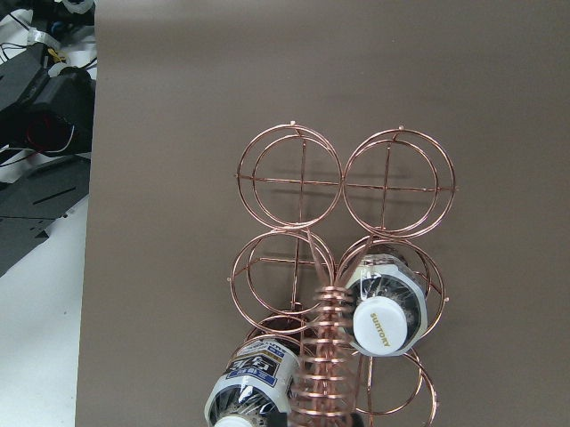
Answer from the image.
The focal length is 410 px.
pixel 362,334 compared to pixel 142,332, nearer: Pixel 362,334.
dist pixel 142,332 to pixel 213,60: 32.4 cm.
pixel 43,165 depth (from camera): 45.0 cm.
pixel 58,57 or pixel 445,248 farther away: Pixel 58,57.
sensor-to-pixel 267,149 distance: 46.7 cm.
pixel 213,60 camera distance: 47.9 cm.
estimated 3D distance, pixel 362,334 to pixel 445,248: 20.3 cm.
